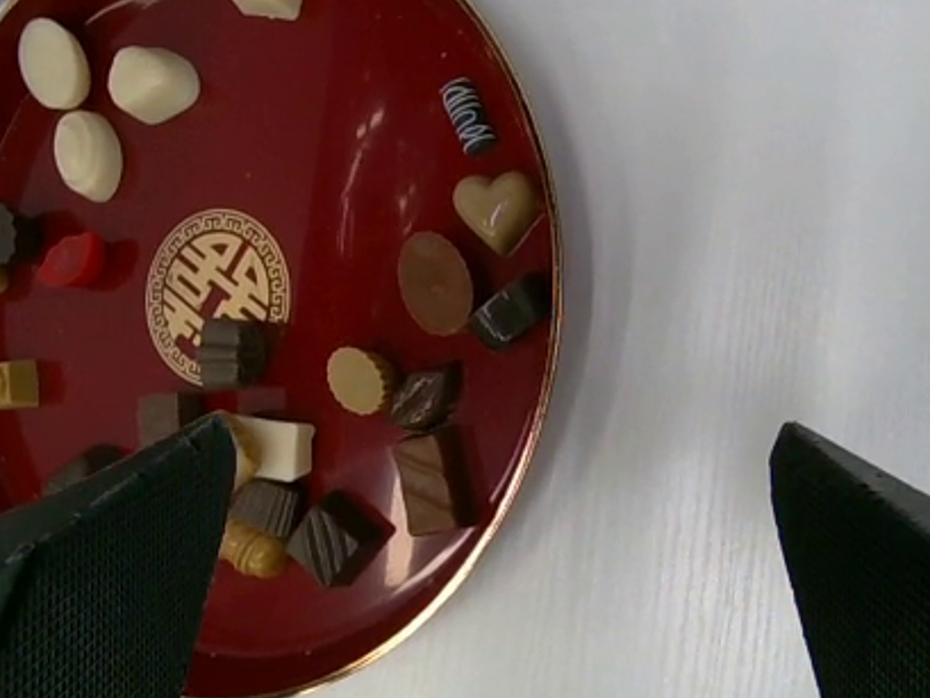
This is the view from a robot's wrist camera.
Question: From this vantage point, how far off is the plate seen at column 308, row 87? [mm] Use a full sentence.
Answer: The plate seen at column 308, row 87 sits 337 mm from the camera.

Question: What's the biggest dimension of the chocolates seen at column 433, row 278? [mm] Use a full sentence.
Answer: Along its longest axis, the chocolates seen at column 433, row 278 measures 35 mm.

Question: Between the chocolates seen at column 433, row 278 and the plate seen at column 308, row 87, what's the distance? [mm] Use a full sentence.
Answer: The estimated distance from the plate seen at column 308, row 87 to the chocolates seen at column 433, row 278 is 100 mm.

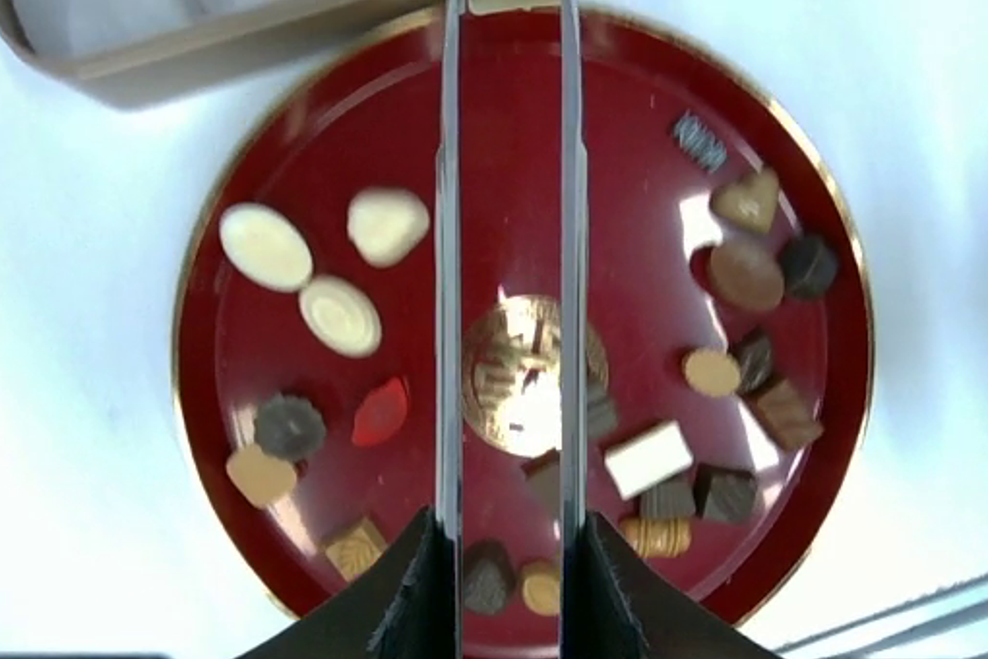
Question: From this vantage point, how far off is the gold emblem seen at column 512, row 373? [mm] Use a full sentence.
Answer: The gold emblem seen at column 512, row 373 sits 345 mm from the camera.

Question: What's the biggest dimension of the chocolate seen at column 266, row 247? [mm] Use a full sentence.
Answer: Along its longest axis, the chocolate seen at column 266, row 247 measures 41 mm.

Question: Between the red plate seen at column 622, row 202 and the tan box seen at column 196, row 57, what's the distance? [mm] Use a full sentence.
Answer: The estimated distance from the tan box seen at column 196, row 57 to the red plate seen at column 622, row 202 is 180 mm.

